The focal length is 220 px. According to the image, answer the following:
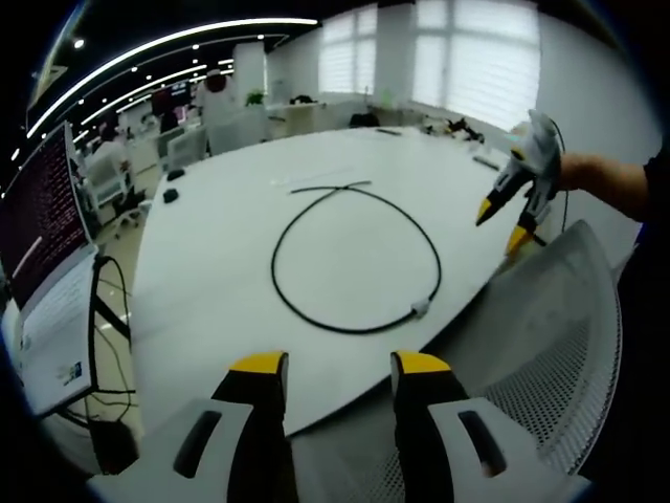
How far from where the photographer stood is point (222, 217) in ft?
1.660

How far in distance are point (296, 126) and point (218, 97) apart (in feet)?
5.421

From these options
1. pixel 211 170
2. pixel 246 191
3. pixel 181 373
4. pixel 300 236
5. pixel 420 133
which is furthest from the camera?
pixel 420 133

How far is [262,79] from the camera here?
3.501 meters

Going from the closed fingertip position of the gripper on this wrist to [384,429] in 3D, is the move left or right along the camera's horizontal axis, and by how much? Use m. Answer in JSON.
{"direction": "right", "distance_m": 0.051}

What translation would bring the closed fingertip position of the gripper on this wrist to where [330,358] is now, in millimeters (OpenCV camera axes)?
(-15, 80, 155)

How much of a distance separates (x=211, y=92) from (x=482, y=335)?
274.4 centimetres

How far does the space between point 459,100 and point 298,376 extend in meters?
2.684

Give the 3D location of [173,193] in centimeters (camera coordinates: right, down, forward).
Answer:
(-57.6, -21.0, 59.6)

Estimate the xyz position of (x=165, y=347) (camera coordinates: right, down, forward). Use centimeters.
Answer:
(-27.7, 15.0, 25.2)

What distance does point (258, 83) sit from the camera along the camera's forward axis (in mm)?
3500

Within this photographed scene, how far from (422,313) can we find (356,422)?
0.624ft

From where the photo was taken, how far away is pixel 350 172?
0.704 m

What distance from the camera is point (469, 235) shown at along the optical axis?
1.550 feet

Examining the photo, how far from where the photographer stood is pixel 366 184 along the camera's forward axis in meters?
0.634

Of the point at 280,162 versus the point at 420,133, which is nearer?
the point at 280,162

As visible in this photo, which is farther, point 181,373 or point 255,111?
point 255,111

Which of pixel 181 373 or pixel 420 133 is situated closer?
pixel 181 373

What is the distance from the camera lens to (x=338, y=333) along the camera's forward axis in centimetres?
29.9

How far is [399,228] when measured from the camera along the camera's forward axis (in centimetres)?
47.7

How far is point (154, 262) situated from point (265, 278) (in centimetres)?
30.0

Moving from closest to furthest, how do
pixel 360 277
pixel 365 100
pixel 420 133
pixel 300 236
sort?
pixel 360 277
pixel 300 236
pixel 420 133
pixel 365 100

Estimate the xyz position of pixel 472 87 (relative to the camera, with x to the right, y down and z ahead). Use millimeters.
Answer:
(1394, -1730, 1504)

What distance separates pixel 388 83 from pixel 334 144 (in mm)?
2240

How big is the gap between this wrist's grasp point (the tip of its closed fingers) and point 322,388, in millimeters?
167

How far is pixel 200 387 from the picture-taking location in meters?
0.219

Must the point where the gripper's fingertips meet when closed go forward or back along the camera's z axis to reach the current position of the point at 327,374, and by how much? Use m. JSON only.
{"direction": "forward", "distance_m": 0.139}
